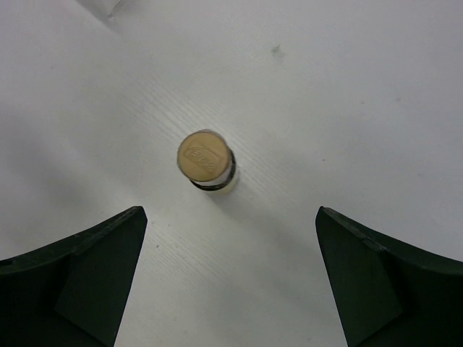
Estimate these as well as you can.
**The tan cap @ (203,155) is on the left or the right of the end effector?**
Pretty sure it's left.

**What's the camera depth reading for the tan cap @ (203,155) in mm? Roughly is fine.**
Looks like 145 mm.

